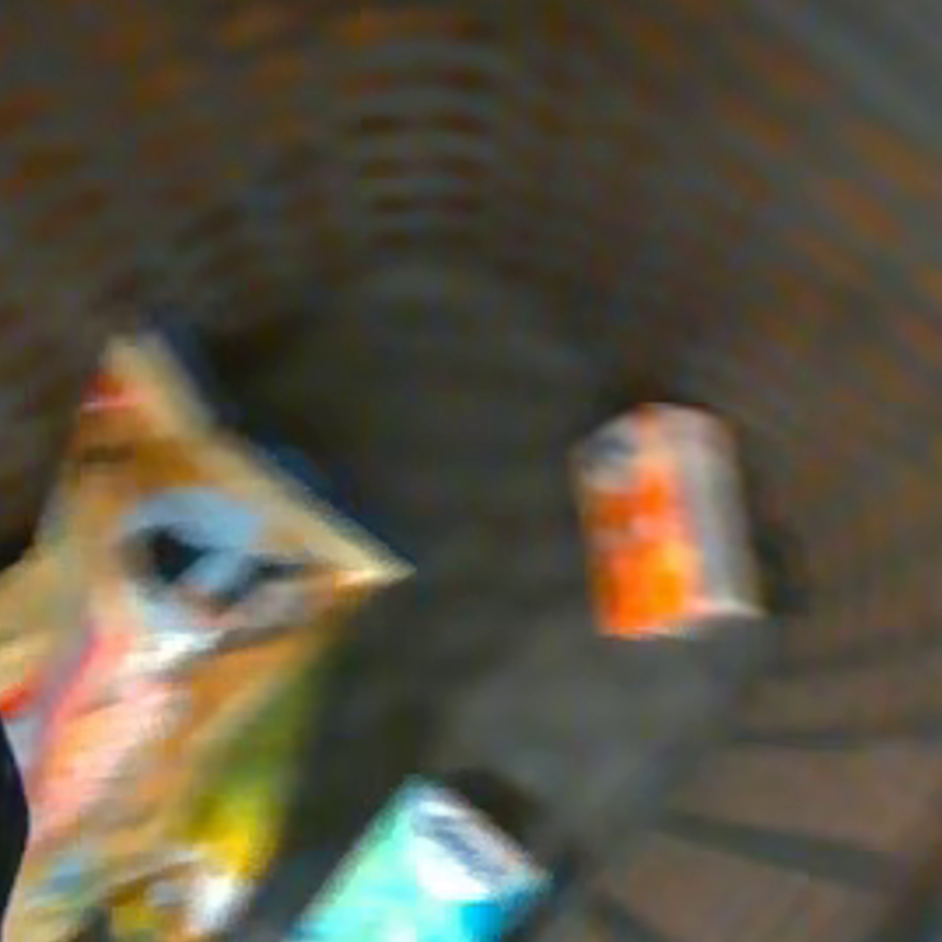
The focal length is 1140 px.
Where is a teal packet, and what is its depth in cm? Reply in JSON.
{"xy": [400, 887], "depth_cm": 37.9}
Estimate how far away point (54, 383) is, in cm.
35.2
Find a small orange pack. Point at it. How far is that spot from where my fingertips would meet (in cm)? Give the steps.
Where the fingertips would meet: at (579, 766), depth ~ 9.5 cm
Small orange pack: at (660, 520), depth ~ 42.2 cm
Forward = object depth - fingertip depth = 42.2 - 9.5 = 32.7 cm
Right of the fingertips ~ 2.7 cm
Down from the fingertips ~ 2.4 cm
Total distance = sqrt(forward**2 + right**2 + down**2) = sqrt(32.7**2 + 2.7**2 + 2.4**2) = 32.9 cm
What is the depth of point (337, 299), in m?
0.461
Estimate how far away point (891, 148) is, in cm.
26.8
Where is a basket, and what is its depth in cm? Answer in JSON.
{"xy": [513, 82], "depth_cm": 38.8}
